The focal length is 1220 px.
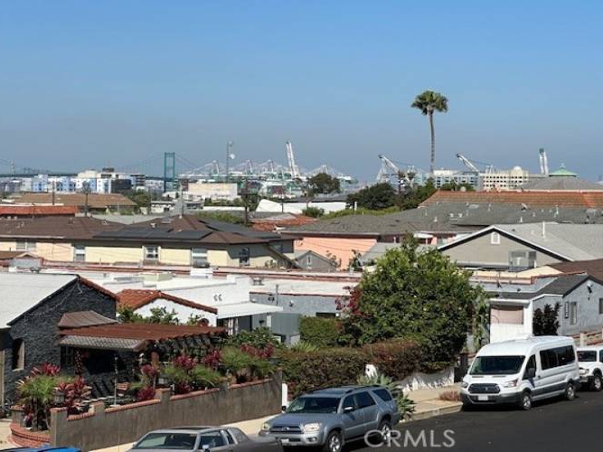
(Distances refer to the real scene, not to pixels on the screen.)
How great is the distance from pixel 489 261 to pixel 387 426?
49.2 m

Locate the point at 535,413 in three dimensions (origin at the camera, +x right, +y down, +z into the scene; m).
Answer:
(6.11, 4.89, 31.88)

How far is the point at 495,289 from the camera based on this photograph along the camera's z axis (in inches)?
2048

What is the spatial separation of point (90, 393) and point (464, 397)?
9987 mm

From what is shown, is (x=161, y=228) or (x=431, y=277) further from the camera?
(x=161, y=228)

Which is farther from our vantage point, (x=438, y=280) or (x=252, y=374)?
(x=438, y=280)

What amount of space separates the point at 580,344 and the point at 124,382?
939 inches

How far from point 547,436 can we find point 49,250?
5560 centimetres

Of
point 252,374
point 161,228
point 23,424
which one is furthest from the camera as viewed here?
point 161,228

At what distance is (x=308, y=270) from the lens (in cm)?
6272

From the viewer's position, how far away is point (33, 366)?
30319mm

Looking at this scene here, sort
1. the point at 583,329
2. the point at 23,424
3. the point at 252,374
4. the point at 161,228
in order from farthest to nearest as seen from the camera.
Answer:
the point at 161,228 → the point at 583,329 → the point at 252,374 → the point at 23,424

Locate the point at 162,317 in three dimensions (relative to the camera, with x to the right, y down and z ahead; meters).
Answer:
(-4.29, 2.83, 37.59)

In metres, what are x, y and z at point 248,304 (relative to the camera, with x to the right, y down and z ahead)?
(-1.93, 2.83, 44.08)

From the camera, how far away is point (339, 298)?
1834 inches

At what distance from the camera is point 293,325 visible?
147 feet

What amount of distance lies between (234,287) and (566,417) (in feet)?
52.8

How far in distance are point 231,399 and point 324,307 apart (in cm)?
1869

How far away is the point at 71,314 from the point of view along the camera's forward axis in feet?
106

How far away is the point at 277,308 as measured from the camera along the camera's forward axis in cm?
4528

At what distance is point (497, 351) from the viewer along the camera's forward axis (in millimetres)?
33672

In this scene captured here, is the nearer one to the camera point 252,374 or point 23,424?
point 23,424

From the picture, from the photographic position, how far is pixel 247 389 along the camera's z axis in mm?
30958
